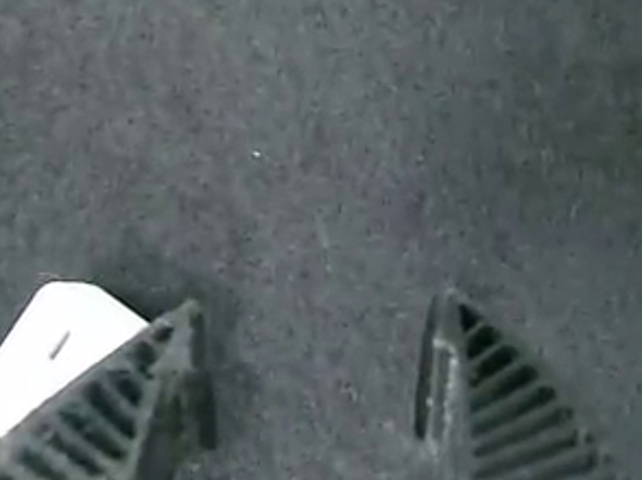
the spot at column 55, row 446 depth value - 103mm
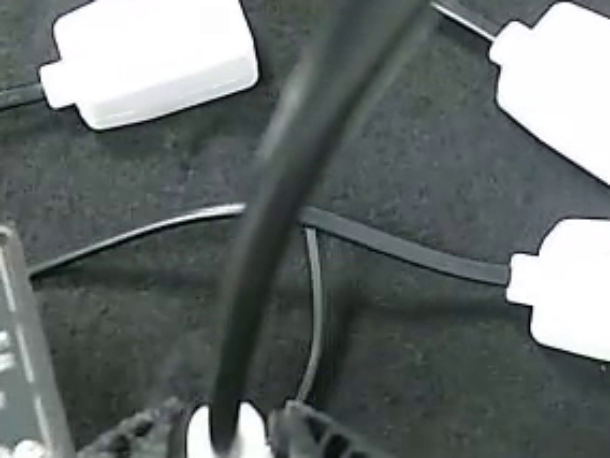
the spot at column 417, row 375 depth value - 236mm
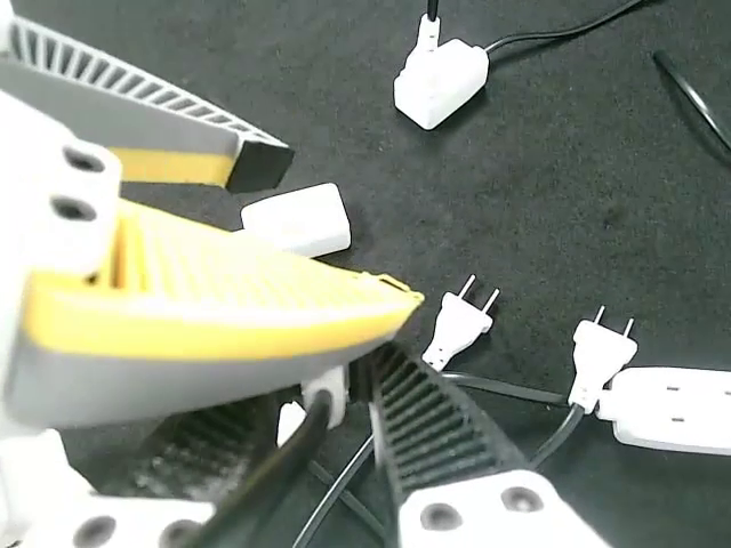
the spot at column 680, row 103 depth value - 281mm
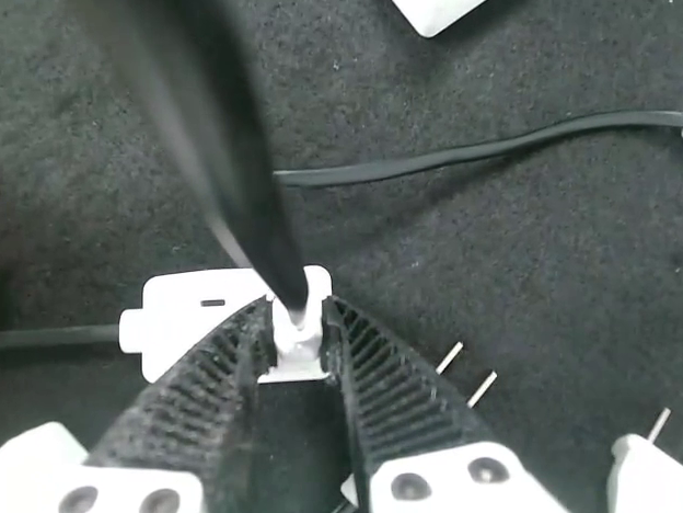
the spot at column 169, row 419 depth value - 88mm
